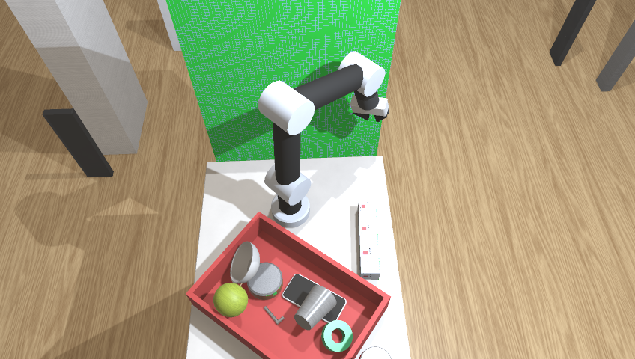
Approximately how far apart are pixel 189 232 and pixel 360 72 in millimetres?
1460

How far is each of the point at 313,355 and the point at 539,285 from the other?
1436 millimetres

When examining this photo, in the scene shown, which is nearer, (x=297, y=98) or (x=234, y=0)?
(x=297, y=98)

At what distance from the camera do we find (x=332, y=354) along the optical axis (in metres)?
1.084

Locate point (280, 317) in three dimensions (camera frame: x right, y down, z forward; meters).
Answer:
(-0.086, 0.322, 1.132)

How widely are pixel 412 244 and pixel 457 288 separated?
0.886 feet

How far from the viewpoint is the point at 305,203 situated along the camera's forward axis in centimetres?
126.3

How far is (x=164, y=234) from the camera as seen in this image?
89.90 inches

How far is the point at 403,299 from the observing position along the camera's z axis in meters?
2.099

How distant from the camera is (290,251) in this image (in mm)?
1224

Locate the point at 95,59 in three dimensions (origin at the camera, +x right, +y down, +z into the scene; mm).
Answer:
(-952, -515, 2084)

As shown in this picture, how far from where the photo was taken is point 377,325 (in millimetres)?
1122

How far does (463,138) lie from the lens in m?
2.581

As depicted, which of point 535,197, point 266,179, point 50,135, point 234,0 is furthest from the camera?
point 50,135

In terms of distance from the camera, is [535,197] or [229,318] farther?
[535,197]

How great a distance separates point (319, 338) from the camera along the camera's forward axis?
1.104 metres

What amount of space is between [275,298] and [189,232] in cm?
124.1
